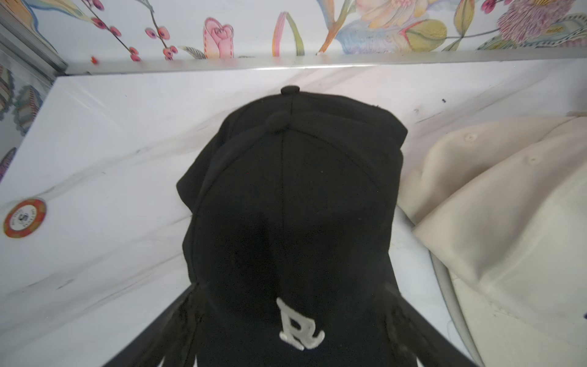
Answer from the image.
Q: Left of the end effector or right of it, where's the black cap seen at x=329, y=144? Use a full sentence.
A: For alignment with the black cap seen at x=329, y=144, the direction of travel is right.
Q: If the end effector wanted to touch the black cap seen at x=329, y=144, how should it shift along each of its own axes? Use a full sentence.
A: The fingertips will meet the black cap seen at x=329, y=144 after a gripper-frame move of 0.022 meters right, 0.051 meters up and 0.051 meters forward.
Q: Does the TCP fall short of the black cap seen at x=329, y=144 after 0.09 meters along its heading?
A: No.
